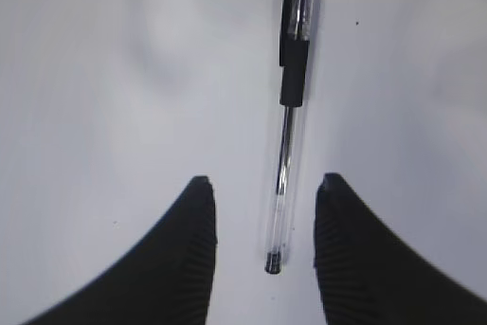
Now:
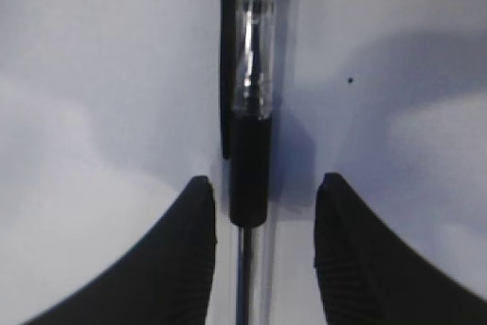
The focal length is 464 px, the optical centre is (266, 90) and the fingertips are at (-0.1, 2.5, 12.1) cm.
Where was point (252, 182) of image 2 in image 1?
[295, 77]
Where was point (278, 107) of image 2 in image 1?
[313, 38]
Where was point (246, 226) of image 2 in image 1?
[290, 106]
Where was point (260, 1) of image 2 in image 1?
out of view
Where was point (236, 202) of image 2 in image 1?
[285, 90]
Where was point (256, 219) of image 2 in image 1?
[296, 102]
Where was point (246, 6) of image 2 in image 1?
out of view
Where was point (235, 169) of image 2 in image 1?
[286, 71]
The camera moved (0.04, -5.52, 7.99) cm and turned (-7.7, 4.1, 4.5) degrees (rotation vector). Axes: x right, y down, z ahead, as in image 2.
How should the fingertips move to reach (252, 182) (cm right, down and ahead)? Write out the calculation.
In image 1: (295, 77)
Lens distortion: small
With the camera's turn undone = (295, 77) rotated by (7.7, -4.1, -4.5) degrees = (258, 13)
Disparity in y = 13 - 182 = -169 px
Pixels from centre = 13 - 90 = -77 px
Depth = (focal length * move down - pixels from centre * move ahead) / disparity = (464 * (-5.52) - (-77) * 7.99) / (-169) = (-2561.28 - (-615.23)) / (-169) = -1946.05 / (-169) = 11.5 cm
Right of the camera = (x - centre x) * depth / focal length = (252 - 266) * 11.5 / 464 = -0.3 cm
Down from the camera = (y - centre y) * depth / focal length = (182 - 90) * 11.5 / 464 = 2.3 cm
Offset = (right, down, depth) - fingertips = (-0.3, 2.3, 11.5) - (-0.1, 2.5, 12.1) = (-0.2, -0.2, -0.6) cm
Would closing now pinch that exact spot? yes
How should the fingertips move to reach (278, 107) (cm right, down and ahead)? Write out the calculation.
In image 1: (313, 38)
Lens distortion: small
With the camera's turn undone = (313, 38) rotated by (7.7, -4.1, -4.5) degrees = (274, -28)
Disparity in y = -28 - 107 = -135 px
Pixels from centre = -28 - 90 = -118 px
Depth = (focal length * move down - pixels from centre * move ahead) / disparity = (464 * (-5.52) - (-118) * 7.99) / (-135) = (-2561.28 - (-942.82)) / (-135) = -1618.46 / (-135) = 12.0 cm
Right of the camera = (x - centre x) * depth / focal length = (278 - 266) * 12.0 / 464 = 0.3 cm
Down from the camera = (y - centre y) * depth / focal length = (107 - 90) * 12.0 / 464 = 0.4 cm
Offset = (right, down, depth) - fingertips = (0.3, 0.4, 12.0) - (-0.1, 2.5, 12.1) = (0.4, -2.1, -0.1) cm
Would closing now pinch that exact spot? no
